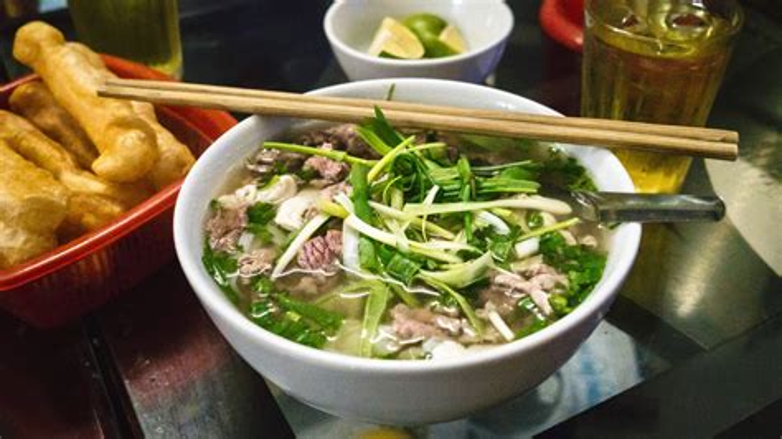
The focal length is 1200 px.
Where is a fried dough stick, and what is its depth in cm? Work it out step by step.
Location: (86, 104)
Edge pixels: (27, 23), (146, 174)
Span in pixels = sqrt((146 - 27)^2 + (174 - 23)^2) = 192 px
Physical span: about 8.7 cm
Depth = focal length * physical span / span in pixels = 1200 * 8.7 / 192 = 54.4 cm
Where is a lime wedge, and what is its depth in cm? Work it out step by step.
Location: (395, 42)
Edge pixels: (375, 35), (423, 50)
Span in pixels = sqrt((423 - 375)^2 + (50 - 35)^2) = 50 px
Physical span: about 2.6 cm
Depth = focal length * physical span / span in pixels = 1200 * 2.6 / 50 = 62.4 cm
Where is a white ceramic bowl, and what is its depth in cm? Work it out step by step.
Location: (396, 377)
Edge pixels: (179, 254), (598, 320)
Span in pixels = sqrt((598 - 179)^2 + (320 - 254)^2) = 424 px
Physical span: about 14.4 cm
Depth = focal length * physical span / span in pixels = 1200 * 14.4 / 424 = 40.8 cm
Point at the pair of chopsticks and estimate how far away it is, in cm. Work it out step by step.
Location: (439, 119)
Edge pixels: (98, 89), (736, 144)
Span in pixels = sqrt((736 - 98)^2 + (144 - 89)^2) = 640 px
Physical span: about 25.9 cm
Depth = focal length * physical span / span in pixels = 1200 * 25.9 / 640 = 48.6 cm
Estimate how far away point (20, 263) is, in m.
0.48
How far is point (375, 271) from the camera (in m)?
0.45
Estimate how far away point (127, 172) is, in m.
0.51
